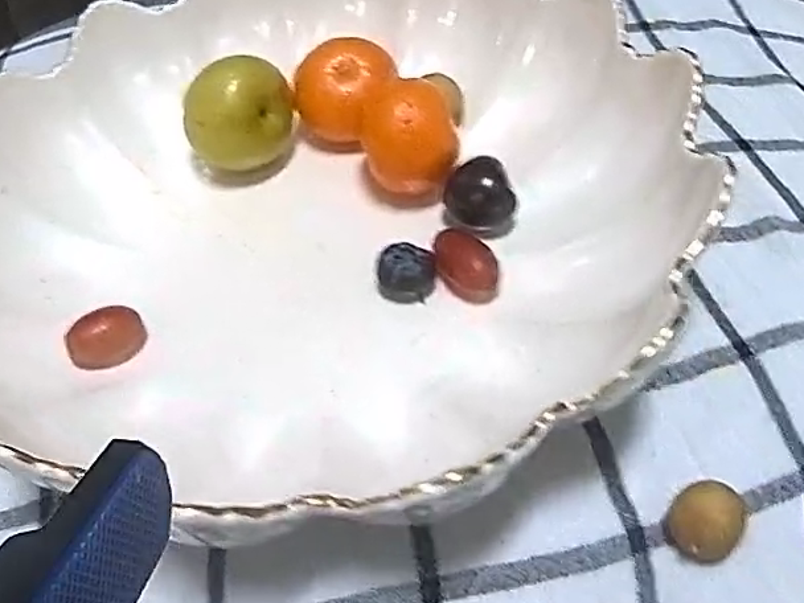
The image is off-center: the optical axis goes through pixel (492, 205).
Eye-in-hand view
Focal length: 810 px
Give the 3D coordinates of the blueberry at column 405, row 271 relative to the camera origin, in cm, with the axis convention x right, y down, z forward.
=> (-2.7, 1.8, 27.7)
